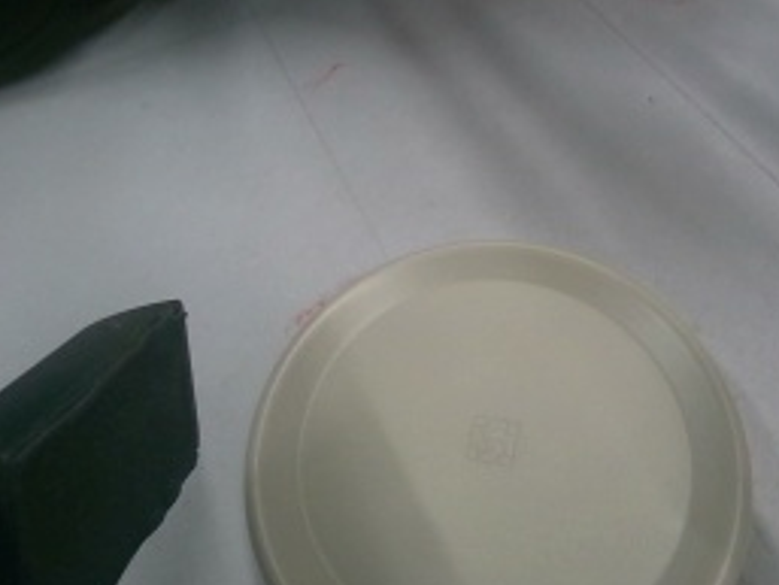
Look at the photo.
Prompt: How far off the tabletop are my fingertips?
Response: 1.0 inches

